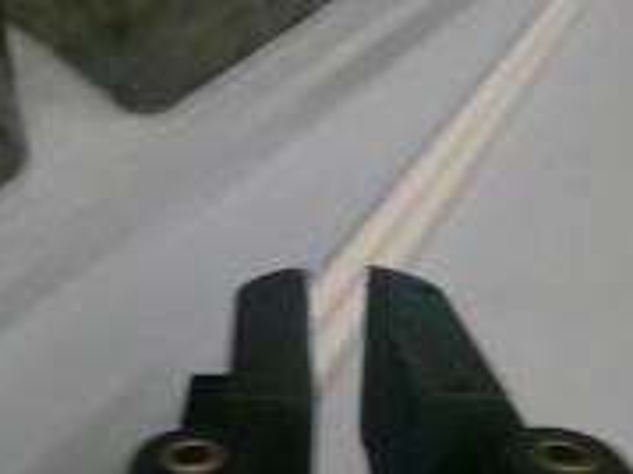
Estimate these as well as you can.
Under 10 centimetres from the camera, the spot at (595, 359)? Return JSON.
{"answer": false}
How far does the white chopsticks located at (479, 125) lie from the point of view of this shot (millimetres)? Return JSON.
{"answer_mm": 219}
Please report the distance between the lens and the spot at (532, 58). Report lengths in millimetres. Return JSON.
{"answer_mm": 241}
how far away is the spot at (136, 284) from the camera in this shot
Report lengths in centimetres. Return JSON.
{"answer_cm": 16.8}
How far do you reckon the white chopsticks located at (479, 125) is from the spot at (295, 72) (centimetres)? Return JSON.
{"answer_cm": 5.3}
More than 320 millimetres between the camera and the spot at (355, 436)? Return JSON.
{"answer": false}
